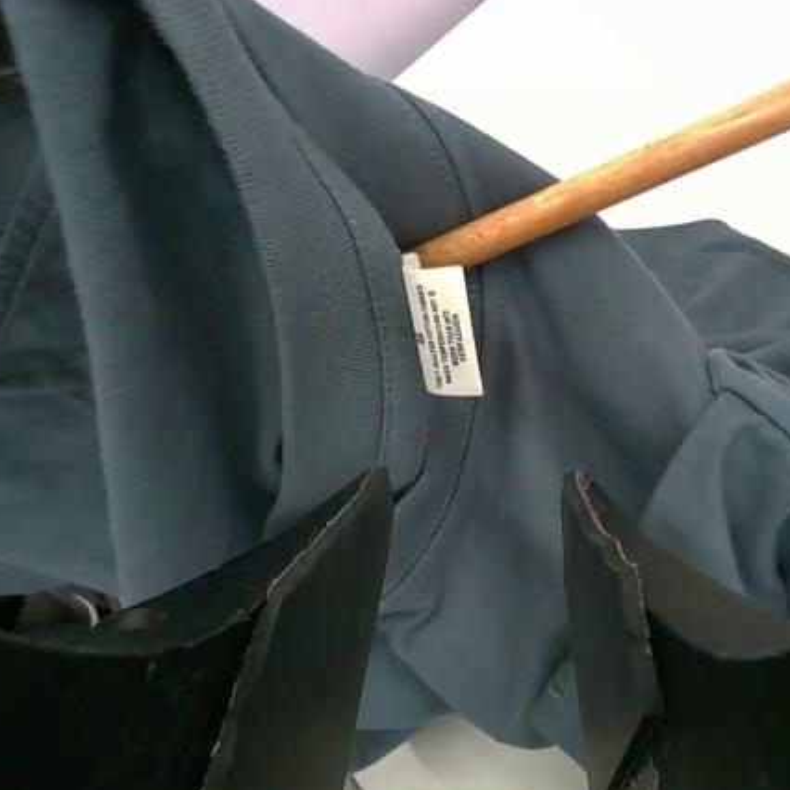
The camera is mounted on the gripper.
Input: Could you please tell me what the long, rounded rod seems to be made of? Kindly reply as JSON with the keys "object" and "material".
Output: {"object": "rod", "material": "wood"}
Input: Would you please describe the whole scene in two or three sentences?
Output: A dark blue-grey garment lies in loose folds over a pale surface, with a small tag and a light brown rod resting against it. Two dark gripper jaws reach in from the bottom of the view, one on each side. Something pale pinkish-purple is partly visible at the top.
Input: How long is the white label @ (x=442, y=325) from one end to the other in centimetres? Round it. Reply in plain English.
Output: Probably 3 centimetres.
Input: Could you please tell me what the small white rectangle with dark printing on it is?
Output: A clothing label
